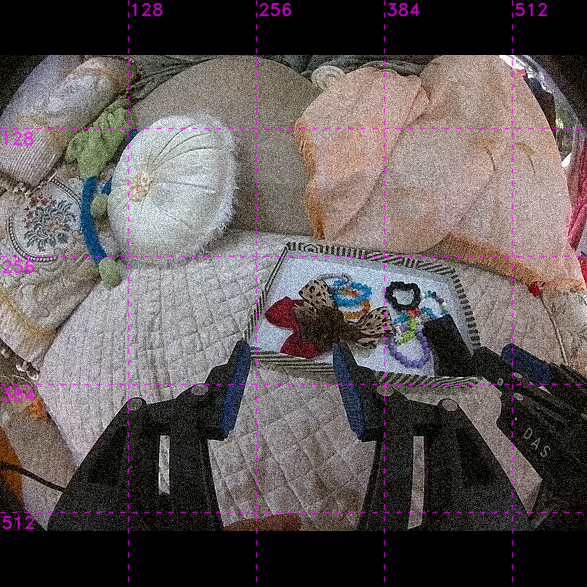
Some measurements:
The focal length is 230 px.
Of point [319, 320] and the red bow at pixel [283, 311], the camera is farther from the red bow at pixel [283, 311].
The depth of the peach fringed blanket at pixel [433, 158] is 32 cm.
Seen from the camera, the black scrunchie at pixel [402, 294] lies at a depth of 35 cm.
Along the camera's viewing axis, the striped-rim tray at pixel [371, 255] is 38 cm out.
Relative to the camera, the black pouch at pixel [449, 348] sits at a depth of 24 cm.
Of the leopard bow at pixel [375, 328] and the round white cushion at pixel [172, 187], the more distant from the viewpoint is the round white cushion.
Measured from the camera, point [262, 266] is 43 cm away.
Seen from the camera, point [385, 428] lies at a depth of 6 cm.
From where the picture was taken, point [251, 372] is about 28 cm away.
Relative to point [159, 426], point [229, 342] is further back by 25 cm.
